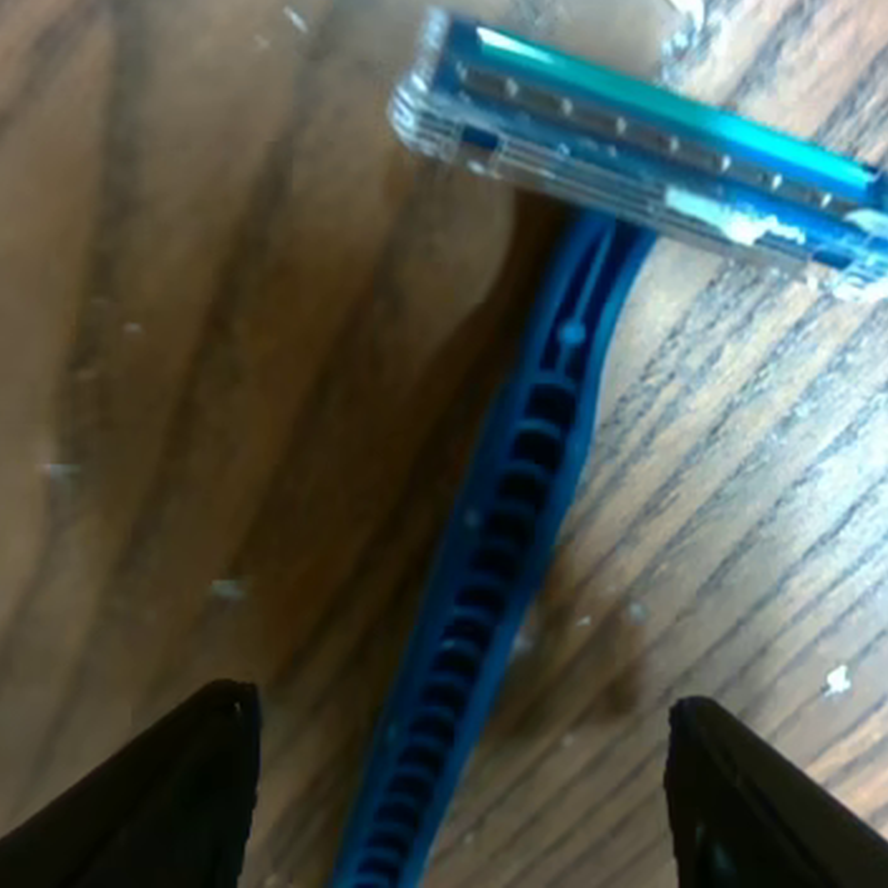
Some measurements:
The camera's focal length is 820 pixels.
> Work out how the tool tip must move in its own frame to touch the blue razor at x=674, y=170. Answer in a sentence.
Relative to the gripper's fingertips, the blue razor at x=674, y=170 is positioned 2.0 centimeters to the right, 6.2 centimeters up and 0.4 centimeters forward.
